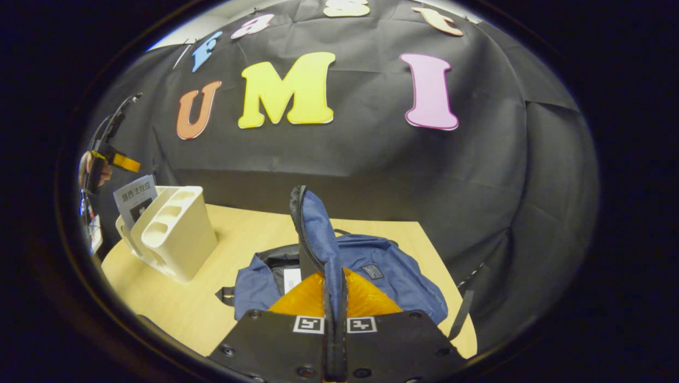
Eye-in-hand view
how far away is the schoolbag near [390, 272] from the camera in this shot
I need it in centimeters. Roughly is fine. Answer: 32 centimeters or so.
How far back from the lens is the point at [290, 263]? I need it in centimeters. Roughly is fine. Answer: The camera is 38 centimeters from the point at [290, 263].
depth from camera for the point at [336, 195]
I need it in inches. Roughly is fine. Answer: About 23 inches.
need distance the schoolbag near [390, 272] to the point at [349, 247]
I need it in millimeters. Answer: Estimated: 122 millimeters.
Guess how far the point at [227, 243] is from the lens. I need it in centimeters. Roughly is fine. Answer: It's roughly 45 centimeters from the lens.
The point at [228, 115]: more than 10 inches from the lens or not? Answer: Yes
